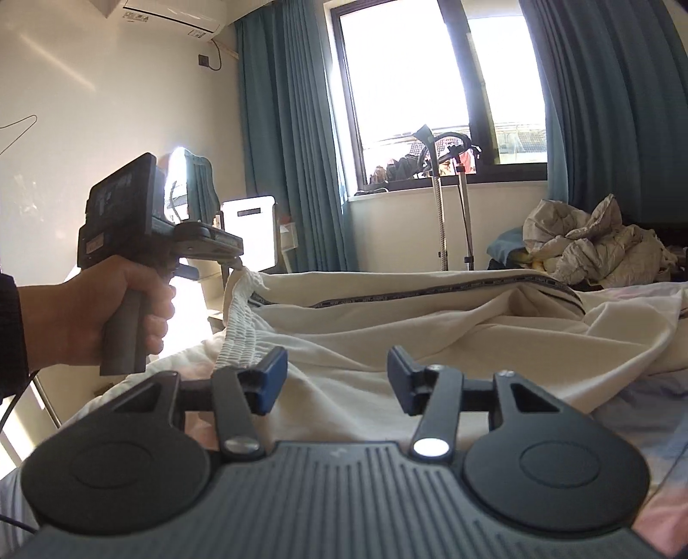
* **nearer of the point at x=145, y=132 and the point at x=256, y=41:** point at x=145, y=132
* **the point at x=145, y=50 / the point at x=145, y=132 distance (metres):** 0.54
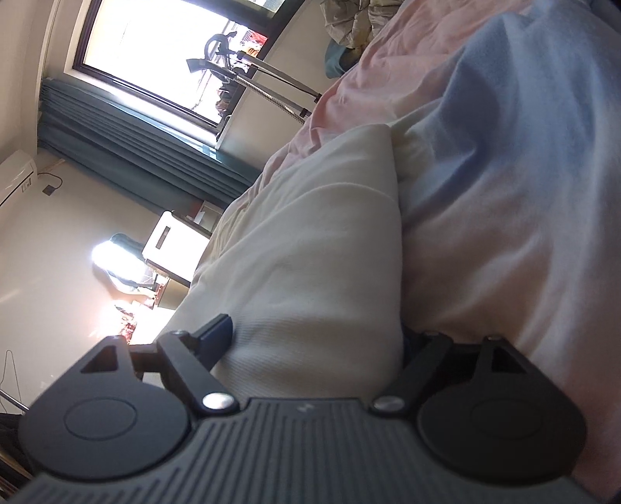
* **nearer of the point at x=170, y=33 and the point at x=375, y=297:** point at x=375, y=297
* **the point at x=268, y=124 / the point at x=335, y=14 distance (metres):** 0.82
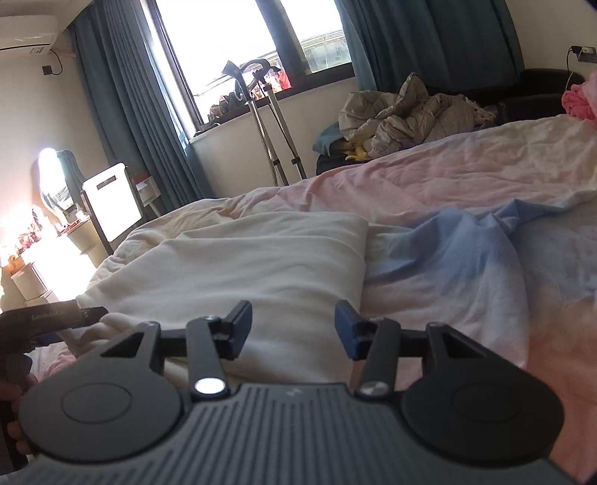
* **nearer of the point at x=499, y=72 and the point at x=474, y=316:** point at x=474, y=316
* **the point at x=242, y=11 / the point at x=497, y=178 distance (metres):** 1.93
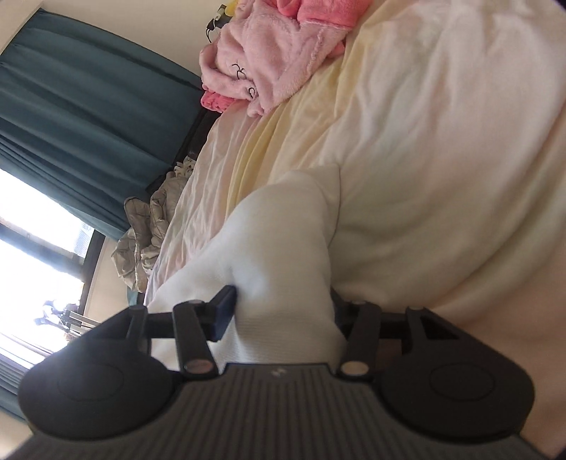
* **nearer of the point at x=250, y=176 and the point at x=378, y=118:** point at x=378, y=118
* **the point at x=210, y=133 / the point at x=299, y=317 distance (metres):** 0.63
